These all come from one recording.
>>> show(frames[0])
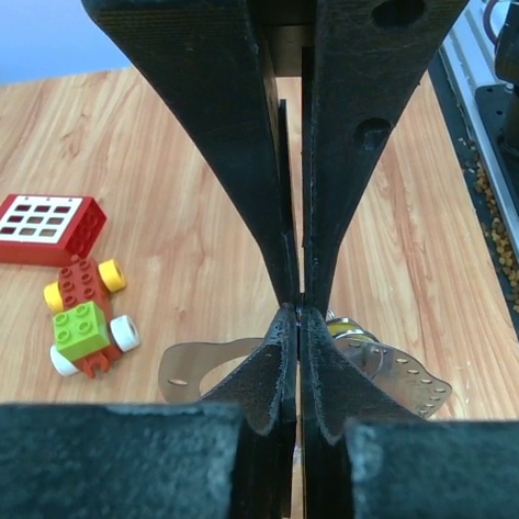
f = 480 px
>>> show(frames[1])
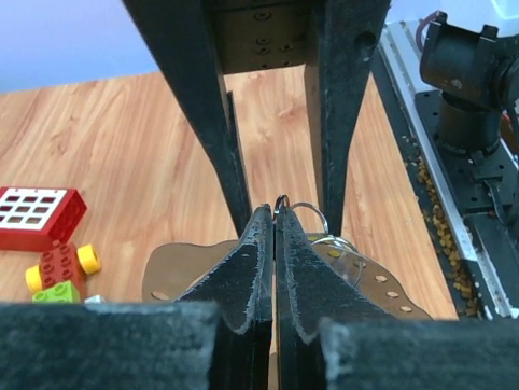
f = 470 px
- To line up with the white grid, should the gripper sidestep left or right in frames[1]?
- Left
